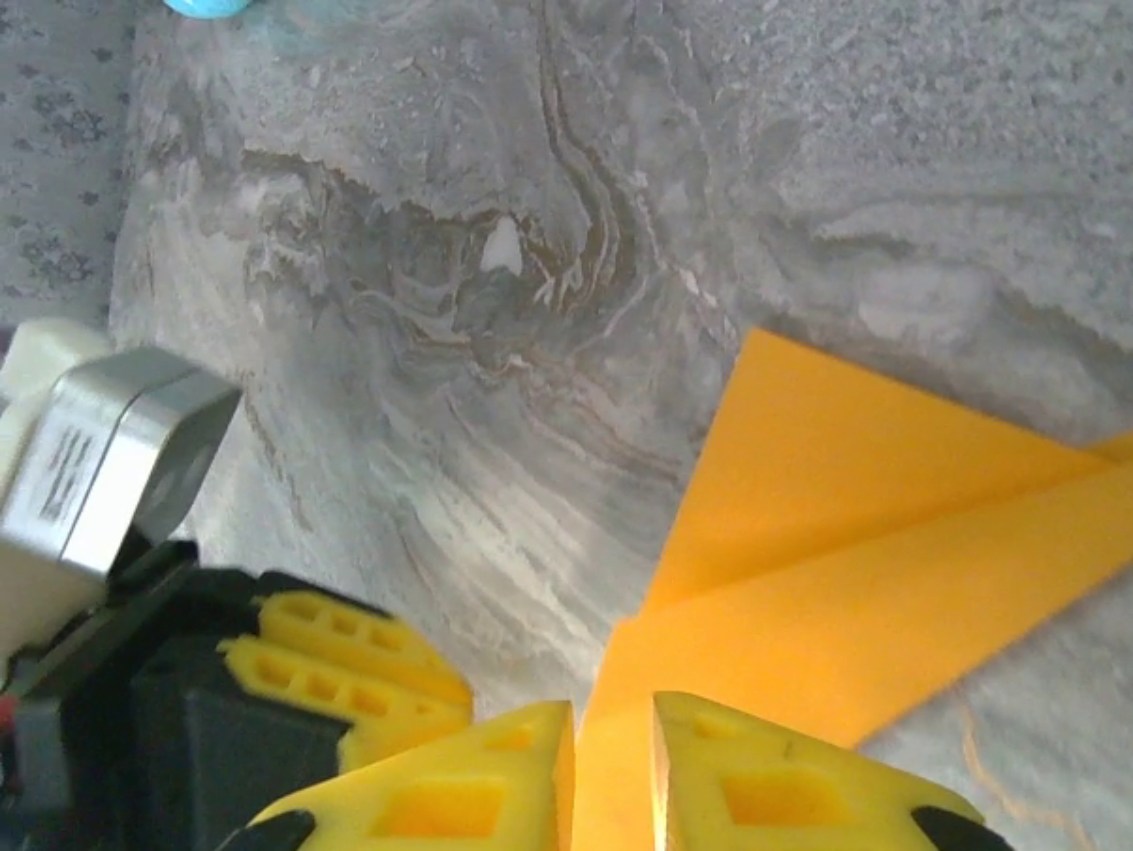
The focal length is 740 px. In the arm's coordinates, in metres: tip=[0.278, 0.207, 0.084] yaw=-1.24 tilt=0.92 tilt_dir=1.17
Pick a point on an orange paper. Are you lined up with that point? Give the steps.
Orange paper: at (885, 529)
Where the gripper would land, going straight down: (856, 661)
Gap right in the image ≈ 0.007 m
Gap up in the image ≈ 0.025 m
Image right, in the arm's axes = (cos(yaw), sin(yaw)) = (cos(-1.24), sin(-1.24)) = (0.325, -0.946)
Image up, in the arm's axes = (-sin(yaw), cos(yaw)) = (0.946, 0.325)
Move = gap right * image right + gap up * image up = 0.007 * (0.325, -0.946) + 0.025 * (0.946, 0.325) = (0.026, 0.002) m
New position = tip + move = (0.278, 0.207) + (0.026, 0.002) = (0.304, 0.209) m
Length of the move = sqrt(0.026^2 + 0.002^2) = 0.026 m
Lined up (within 0.02 m)? 0.026 >= 0.02, so no
